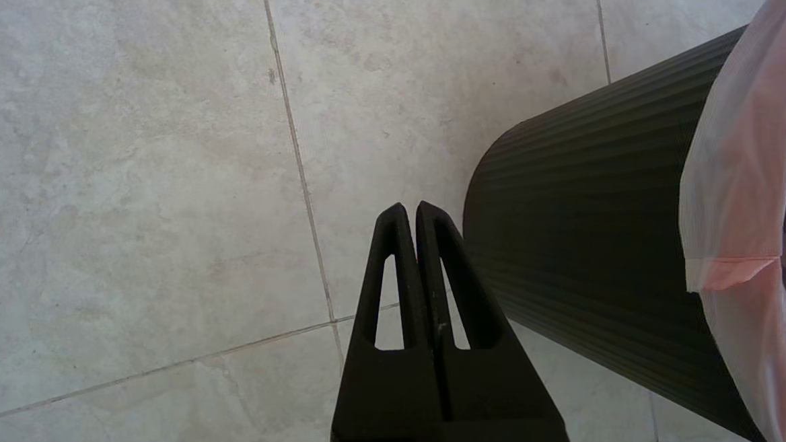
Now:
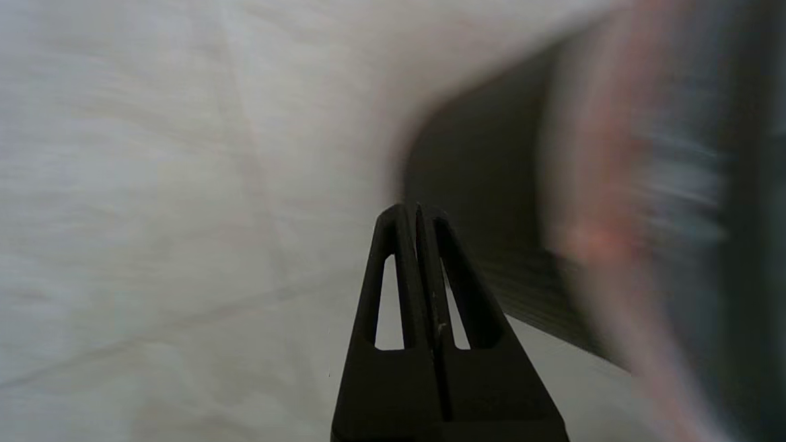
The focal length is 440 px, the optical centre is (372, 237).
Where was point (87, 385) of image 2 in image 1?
[137, 402]
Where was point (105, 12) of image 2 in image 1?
[180, 37]
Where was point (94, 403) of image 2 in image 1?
[142, 422]
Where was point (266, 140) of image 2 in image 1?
[325, 166]
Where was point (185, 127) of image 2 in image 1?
[247, 151]
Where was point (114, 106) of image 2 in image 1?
[181, 128]
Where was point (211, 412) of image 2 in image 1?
[254, 438]
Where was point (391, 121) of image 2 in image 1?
[451, 150]
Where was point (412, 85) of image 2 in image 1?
[474, 114]
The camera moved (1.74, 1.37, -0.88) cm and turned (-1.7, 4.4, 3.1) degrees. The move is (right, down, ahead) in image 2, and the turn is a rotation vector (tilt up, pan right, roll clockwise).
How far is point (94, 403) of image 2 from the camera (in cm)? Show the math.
Match in image 1: (142, 422)
Lens distortion: small
Corrected for the turn = (142, 422) rotated by (1.7, -4.4, -3.1) degrees = (111, 428)
Disparity in y = 428 - 403 = 25 px
Pixels from centre = 428 - 237 = 191 px
Depth = (focal length · move down - pixels from centre · move ahead) / disparity = (440 · 1.37 - 191 · (-0.88)) / 25 = (602.8 - (-168.08)) / 25 = 770.88 / 25 = 30.8 cm
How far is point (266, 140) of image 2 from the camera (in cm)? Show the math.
Match in image 1: (325, 166)
Lens distortion: small
Corrected for the turn = (325, 166) rotated by (1.7, -4.4, -3.1) degrees = (286, 155)
Disparity in x = 286 - 266 = 20 px
Pixels from centre = 286 - 372 = -86 px
Depth = (focal length · move right - pixels from centre · move ahead) / disparity = (440 · 1.74 - (-86) · (-0.88)) / 20 = (765.6 - 75.68) / 20 = 689.92 / 20 = 34.5 cm
